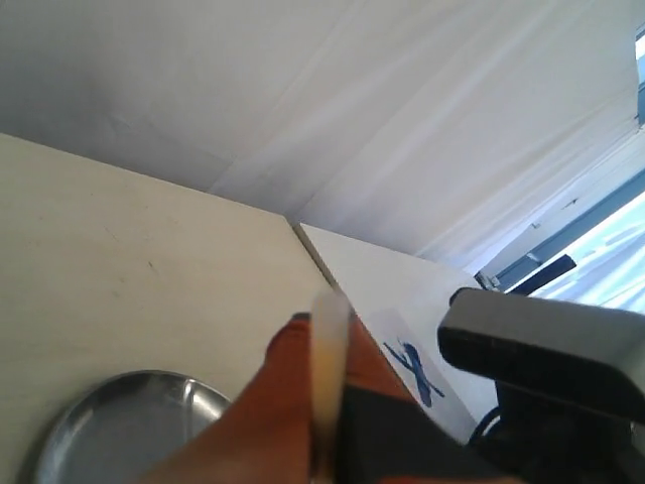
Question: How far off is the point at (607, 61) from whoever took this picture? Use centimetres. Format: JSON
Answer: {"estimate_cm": 130.4}

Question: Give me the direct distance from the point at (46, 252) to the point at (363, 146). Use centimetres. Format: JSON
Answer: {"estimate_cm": 63.8}

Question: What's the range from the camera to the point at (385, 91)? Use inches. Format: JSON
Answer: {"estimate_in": 35.3}

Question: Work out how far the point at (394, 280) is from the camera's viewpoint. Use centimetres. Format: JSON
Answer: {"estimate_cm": 113.9}

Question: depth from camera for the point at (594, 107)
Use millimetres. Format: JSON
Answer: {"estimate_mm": 1465}

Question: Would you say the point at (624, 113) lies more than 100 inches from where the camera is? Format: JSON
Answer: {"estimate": false}

